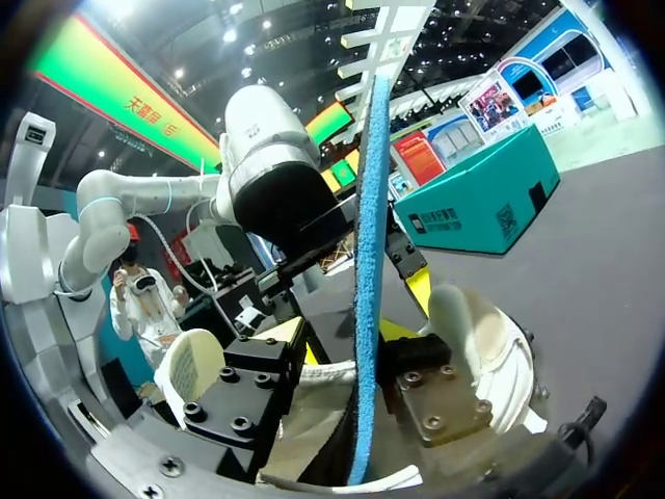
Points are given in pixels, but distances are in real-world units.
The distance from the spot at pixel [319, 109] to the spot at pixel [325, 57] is 2140 mm.
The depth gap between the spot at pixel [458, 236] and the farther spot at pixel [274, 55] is 3648 mm.
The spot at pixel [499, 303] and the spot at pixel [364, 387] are 219 mm apart.
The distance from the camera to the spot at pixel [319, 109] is 6727 mm.
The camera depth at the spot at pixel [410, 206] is 505 mm.
